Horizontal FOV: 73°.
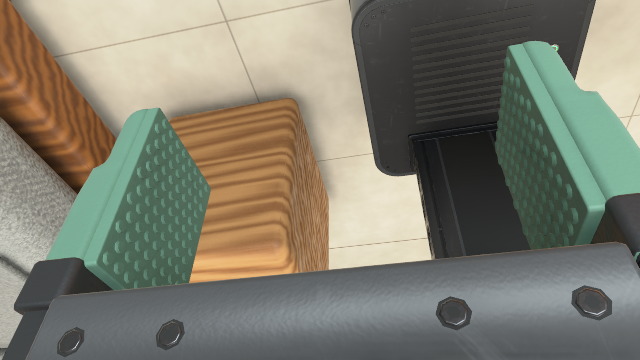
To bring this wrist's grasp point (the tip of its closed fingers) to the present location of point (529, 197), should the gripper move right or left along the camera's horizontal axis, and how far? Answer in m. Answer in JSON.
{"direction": "right", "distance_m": 0.046}

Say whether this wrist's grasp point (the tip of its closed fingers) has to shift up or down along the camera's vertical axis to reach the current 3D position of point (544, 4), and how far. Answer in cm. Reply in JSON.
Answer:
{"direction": "up", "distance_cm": 31.2}

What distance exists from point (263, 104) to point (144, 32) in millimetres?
363

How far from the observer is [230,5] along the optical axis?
1.08 meters

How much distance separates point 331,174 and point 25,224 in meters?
0.91

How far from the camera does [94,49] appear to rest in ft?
3.85

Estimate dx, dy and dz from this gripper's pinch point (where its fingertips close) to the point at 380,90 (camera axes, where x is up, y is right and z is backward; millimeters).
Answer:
(183, 130, -827)

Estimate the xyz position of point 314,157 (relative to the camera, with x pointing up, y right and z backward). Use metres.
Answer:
(0.074, -0.018, -1.418)

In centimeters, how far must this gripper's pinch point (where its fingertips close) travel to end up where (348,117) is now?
122.8

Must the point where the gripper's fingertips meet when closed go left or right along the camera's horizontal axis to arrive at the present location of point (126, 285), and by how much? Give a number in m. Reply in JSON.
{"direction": "left", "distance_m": 0.049}

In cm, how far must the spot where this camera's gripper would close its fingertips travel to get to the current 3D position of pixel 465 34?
82.3

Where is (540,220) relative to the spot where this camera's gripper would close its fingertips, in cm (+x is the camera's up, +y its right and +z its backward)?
(-2.5, 4.7, 3.0)

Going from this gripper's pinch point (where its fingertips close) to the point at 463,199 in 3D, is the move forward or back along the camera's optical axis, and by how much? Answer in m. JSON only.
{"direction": "forward", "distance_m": 0.777}

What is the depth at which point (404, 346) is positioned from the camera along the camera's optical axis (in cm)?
5.9

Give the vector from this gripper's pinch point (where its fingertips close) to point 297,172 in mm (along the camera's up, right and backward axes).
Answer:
(4, -64, -1008)

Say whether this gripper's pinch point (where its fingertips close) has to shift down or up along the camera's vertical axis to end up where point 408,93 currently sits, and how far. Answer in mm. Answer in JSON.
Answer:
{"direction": "up", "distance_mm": 177}

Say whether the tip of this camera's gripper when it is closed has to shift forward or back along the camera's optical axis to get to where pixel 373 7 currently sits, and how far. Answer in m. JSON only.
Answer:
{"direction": "forward", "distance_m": 0.685}

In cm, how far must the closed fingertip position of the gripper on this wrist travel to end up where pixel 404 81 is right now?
85.1

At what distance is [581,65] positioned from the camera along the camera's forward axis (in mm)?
1192

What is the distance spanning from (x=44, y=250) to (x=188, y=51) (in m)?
0.63
